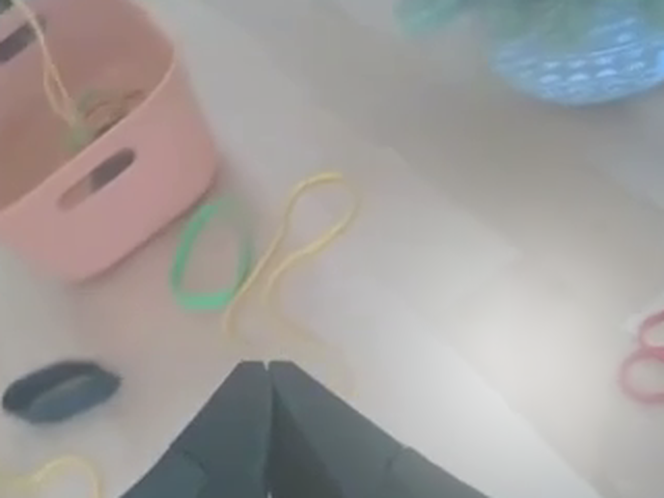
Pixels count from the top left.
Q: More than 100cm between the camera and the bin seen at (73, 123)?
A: No
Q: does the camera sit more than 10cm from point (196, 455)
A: No
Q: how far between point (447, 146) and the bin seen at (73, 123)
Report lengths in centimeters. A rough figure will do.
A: 27
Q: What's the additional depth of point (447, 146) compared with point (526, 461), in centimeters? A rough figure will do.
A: 10
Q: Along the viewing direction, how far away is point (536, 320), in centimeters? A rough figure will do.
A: 27
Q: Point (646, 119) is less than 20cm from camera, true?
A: No
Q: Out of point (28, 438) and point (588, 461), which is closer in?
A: point (588, 461)
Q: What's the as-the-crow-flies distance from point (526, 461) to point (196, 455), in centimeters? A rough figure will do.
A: 20
